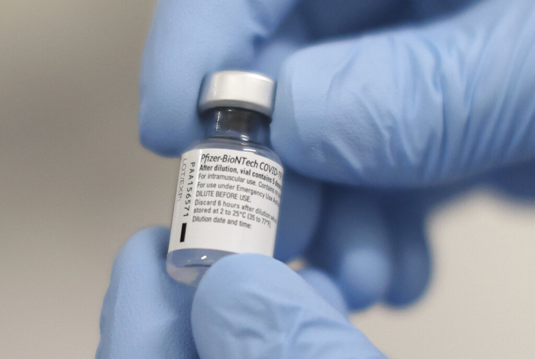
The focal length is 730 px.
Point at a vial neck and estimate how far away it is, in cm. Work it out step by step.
Location: (238, 125)
Endpoints: (206, 120), (268, 130)
Apparent size = √((268 - 206)² + (130 - 120)²) = 63 px
Real size ≈ 1.1 cm
Depth = focal length × real size / apparent size = 730 × 1.1 / 63 = 12.7 cm
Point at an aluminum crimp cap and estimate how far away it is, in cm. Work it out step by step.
Location: (237, 91)
Endpoints: (200, 90), (274, 93)
Apparent size = √((274 - 200)² + (93 - 90)²) = 74 px
Real size ≈ 1.2 cm
Depth = focal length × real size / apparent size = 730 × 1.2 / 74 = 11.8 cm
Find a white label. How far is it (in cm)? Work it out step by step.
Location: (227, 202)
Endpoints: (173, 216), (281, 187)
Apparent size = √((281 - 173)² + (216 - 187)²) = 112 px
Real size ≈ 1.8 cm
Depth = focal length × real size / apparent size = 730 × 1.8 / 112 = 11.7 cm
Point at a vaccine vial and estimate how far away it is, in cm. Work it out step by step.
Location: (227, 178)
Endpoints: (195, 284), (249, 72)
Apparent size = √((249 - 195)² + (284 - 72)²) = 219 px
Real size ≈ 3.5 cm
Depth = focal length × real size / apparent size = 730 × 3.5 / 219 = 11.7 cm
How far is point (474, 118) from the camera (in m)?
0.123
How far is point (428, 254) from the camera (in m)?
0.158
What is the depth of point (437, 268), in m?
0.161
